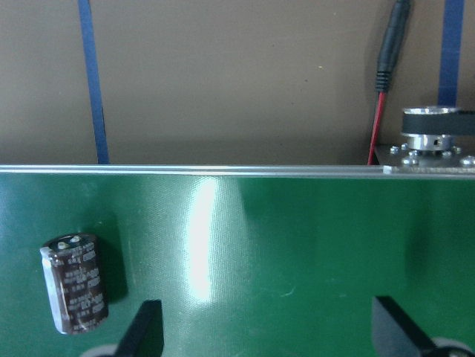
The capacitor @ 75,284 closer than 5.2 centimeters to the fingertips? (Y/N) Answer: N
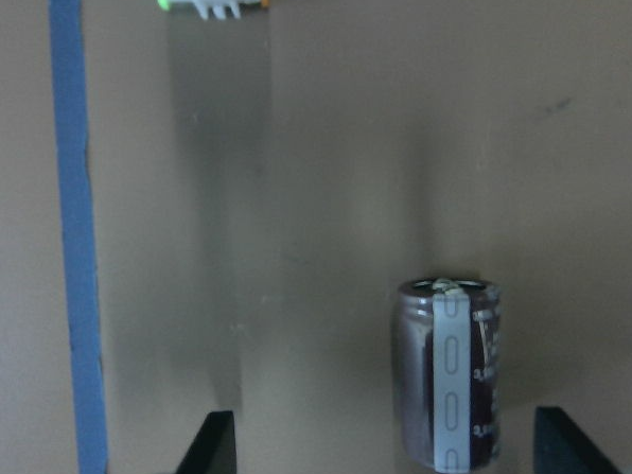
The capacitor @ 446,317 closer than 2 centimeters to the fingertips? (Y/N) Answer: N
